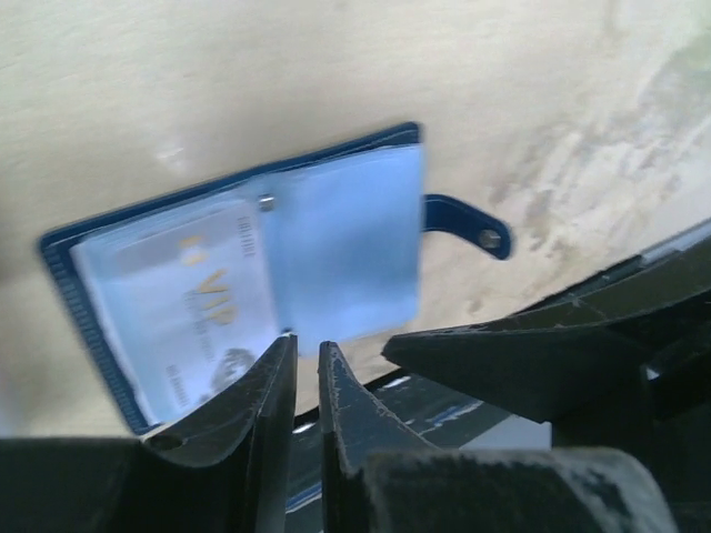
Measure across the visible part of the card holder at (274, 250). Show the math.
Real span: about 15.2 cm
Edge pixels: (83, 338), (422, 195)
Apparent span = sqrt((422 - 83)^2 + (338 - 195)^2) = 368 px
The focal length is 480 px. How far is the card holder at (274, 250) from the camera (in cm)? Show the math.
Depth = focal length * real span / apparent span = 480 * 15.2 / 368 = 19.8 cm
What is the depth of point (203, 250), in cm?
17.7
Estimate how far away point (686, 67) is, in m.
0.323
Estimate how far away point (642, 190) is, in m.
0.378
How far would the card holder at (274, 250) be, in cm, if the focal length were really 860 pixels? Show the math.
Depth = focal length * real span / apparent span = 860 * 15.2 / 368 = 35.5 cm
